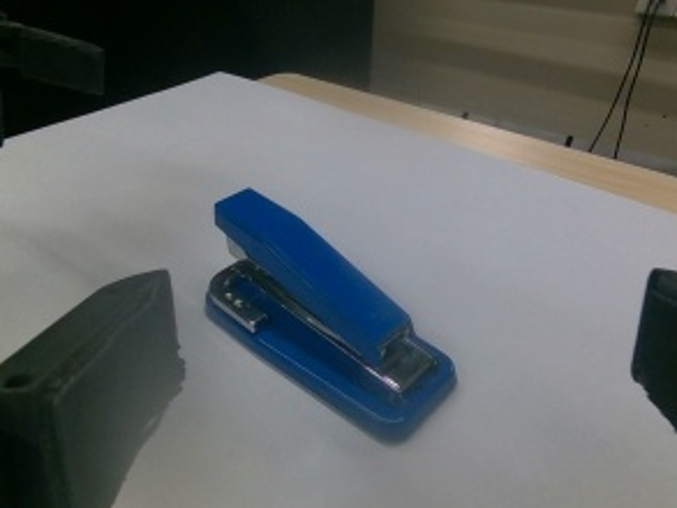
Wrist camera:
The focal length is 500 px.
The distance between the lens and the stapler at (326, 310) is 21.2 cm.
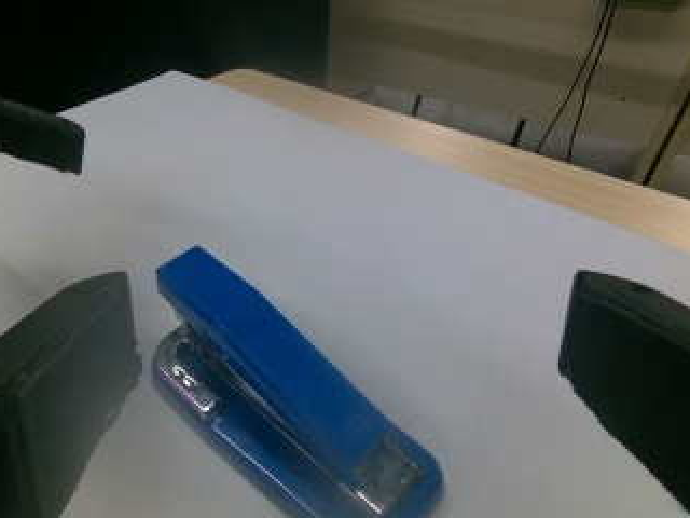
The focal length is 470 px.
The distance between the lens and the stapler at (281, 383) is 16.3 cm.
